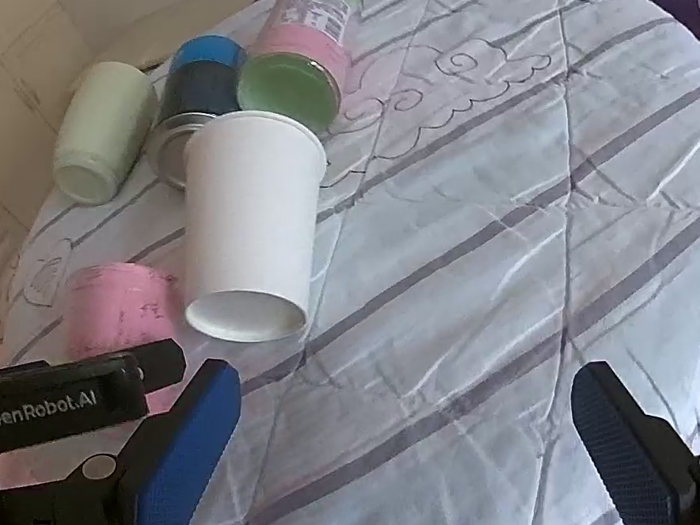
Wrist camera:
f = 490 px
<question>What is the real-world size of the white paper cup located at <256, 166> at its longest?</question>
<answer>0.104 m</answer>
<question>What is the distance between the camera and the white paper cup located at <256, 166>?</question>
<answer>0.200 m</answer>
<question>What distance separates the dark can located at <199, 91> from the white paper cup located at <256, 166>?</question>
<answer>0.113 m</answer>
